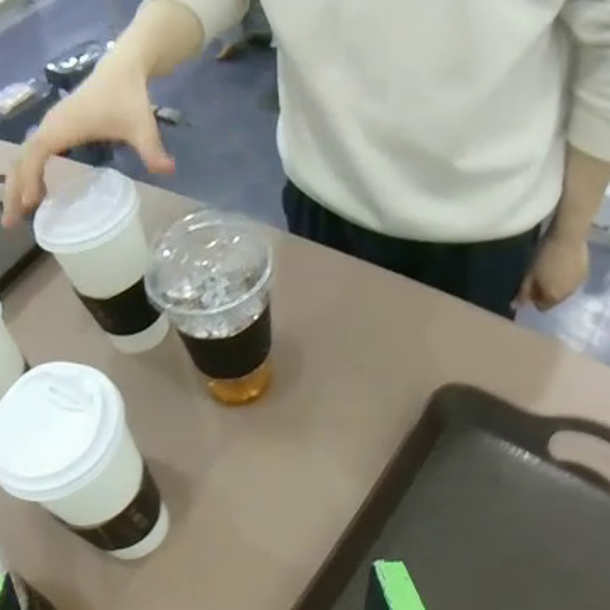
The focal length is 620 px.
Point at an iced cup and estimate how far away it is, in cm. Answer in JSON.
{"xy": [209, 274], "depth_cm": 39.6}
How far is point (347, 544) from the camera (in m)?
0.42
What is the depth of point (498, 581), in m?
0.41
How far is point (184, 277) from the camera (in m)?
0.40
